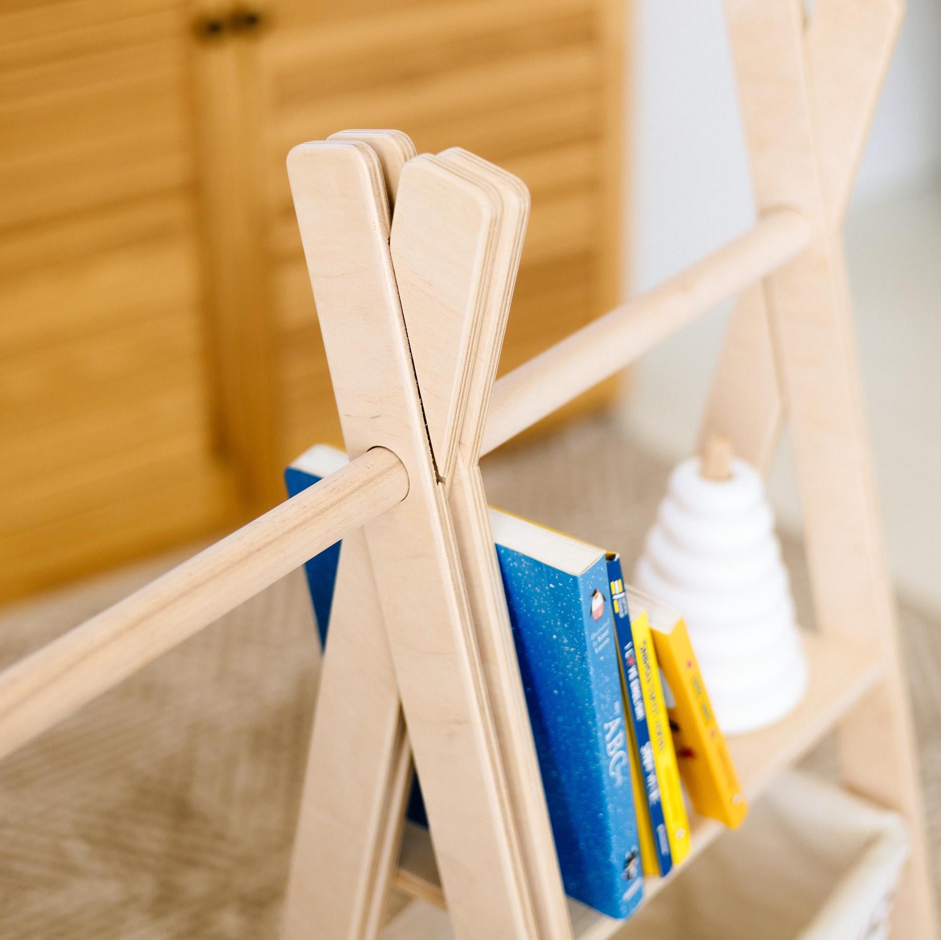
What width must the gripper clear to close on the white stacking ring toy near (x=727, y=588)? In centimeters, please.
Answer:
About 10.2 cm
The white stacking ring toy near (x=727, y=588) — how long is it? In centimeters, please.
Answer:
About 19.6 cm
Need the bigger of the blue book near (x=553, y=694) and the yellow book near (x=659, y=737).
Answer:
The blue book
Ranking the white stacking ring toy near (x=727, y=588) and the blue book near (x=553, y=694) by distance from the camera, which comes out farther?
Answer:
The white stacking ring toy
